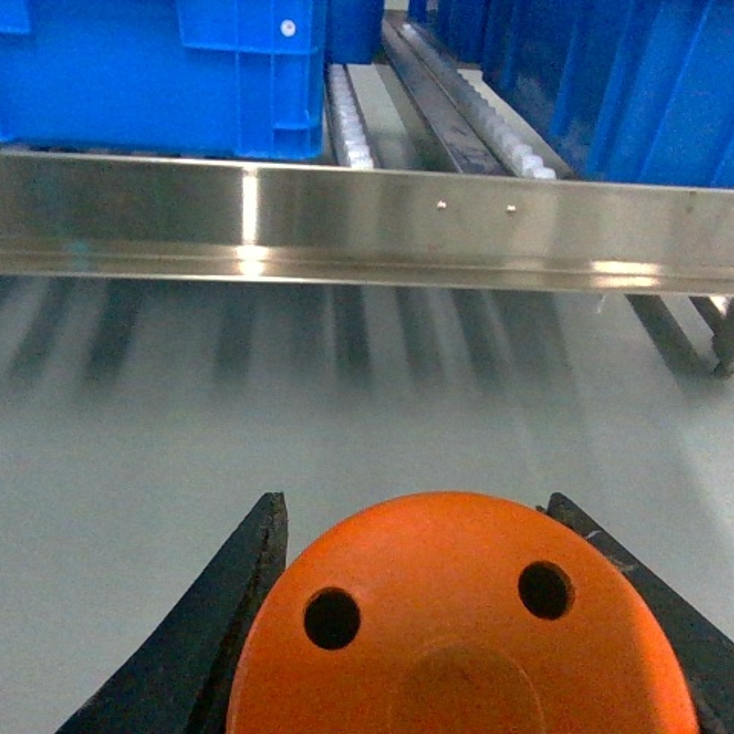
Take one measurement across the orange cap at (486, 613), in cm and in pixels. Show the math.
Real size ≈ 4.4 cm
Edges: (260, 613), (650, 613)
Apparent size = 650 - 260 = 390 px
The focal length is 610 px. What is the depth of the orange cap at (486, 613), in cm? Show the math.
Depth = focal length × real size / apparent size = 610 × 4.4 / 390 = 6.9 cm
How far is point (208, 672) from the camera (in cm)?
6.1
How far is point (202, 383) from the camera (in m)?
0.83
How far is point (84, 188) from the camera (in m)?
0.47
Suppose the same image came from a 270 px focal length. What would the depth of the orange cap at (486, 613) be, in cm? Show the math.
Depth = focal length × real size / apparent size = 270 × 4.4 / 390 = 3.0 cm
